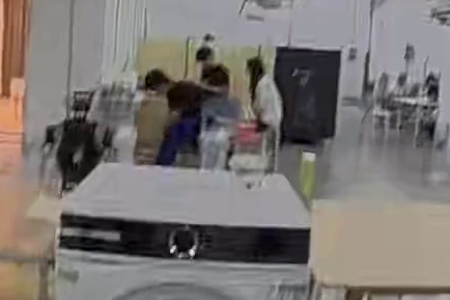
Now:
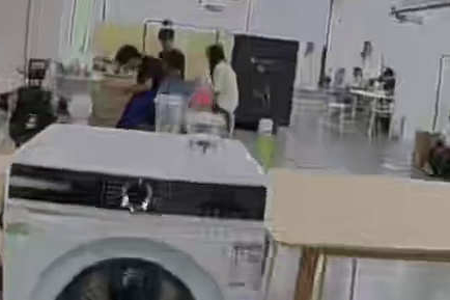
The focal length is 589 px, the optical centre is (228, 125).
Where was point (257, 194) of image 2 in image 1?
[301, 235]
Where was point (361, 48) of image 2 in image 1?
[403, 52]
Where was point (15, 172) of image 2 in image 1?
[65, 222]
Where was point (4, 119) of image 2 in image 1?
[51, 152]
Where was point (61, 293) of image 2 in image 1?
out of view
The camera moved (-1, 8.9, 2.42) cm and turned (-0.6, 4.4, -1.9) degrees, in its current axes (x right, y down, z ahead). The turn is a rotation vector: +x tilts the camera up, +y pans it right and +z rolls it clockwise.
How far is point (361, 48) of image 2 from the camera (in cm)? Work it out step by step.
Match in image 1: (403, 52)
Lens distortion: too large to triangulate
Depth by eye ≈ 797.3 cm
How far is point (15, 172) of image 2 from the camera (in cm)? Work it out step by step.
Match in image 1: (65, 222)
Lens distortion: too large to triangulate
Depth by eye ≈ 122.3 cm
